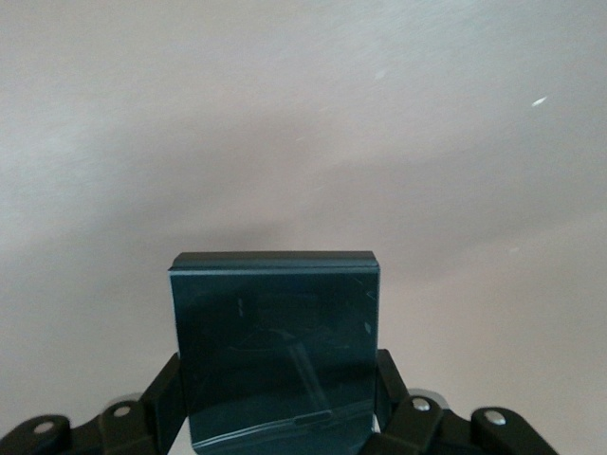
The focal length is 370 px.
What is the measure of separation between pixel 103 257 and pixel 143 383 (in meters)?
0.103

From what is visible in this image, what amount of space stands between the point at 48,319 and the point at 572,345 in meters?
0.385

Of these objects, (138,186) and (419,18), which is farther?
(138,186)

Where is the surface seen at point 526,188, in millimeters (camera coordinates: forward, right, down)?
(235, 143, -26)

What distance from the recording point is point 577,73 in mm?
212

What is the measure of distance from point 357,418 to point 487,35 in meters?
0.207

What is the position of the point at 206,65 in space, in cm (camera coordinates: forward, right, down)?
(19.9, -5.4, -8.9)

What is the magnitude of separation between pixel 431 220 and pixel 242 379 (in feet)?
0.531

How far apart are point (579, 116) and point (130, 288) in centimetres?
30.4

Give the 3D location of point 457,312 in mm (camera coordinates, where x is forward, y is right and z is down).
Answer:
(266, 110, 61)

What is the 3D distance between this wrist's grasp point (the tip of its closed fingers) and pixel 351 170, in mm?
119

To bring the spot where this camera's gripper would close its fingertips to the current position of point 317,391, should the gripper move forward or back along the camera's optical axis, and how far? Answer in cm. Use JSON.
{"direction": "back", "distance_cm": 3.2}

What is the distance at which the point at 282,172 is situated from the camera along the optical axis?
22.2 centimetres

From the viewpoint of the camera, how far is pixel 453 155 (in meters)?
0.225

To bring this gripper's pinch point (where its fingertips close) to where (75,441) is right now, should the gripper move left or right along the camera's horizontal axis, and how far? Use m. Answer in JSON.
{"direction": "left", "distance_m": 0.054}

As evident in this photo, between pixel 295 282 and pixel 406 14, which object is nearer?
pixel 295 282

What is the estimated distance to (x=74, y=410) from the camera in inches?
10.83

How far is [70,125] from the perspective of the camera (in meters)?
0.205

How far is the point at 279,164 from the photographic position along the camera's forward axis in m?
0.220

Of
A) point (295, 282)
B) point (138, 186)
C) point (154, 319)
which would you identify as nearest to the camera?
point (295, 282)

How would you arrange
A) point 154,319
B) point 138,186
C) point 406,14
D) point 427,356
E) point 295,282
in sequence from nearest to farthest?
point 295,282, point 406,14, point 138,186, point 154,319, point 427,356

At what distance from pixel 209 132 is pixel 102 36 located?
7.1cm

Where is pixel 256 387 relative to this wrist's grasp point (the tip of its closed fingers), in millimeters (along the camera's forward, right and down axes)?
(-33, -7, -3)

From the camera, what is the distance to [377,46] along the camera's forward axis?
201 millimetres

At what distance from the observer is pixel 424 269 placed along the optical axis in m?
0.251

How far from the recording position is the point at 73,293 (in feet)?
0.793

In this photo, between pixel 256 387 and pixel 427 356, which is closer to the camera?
pixel 256 387
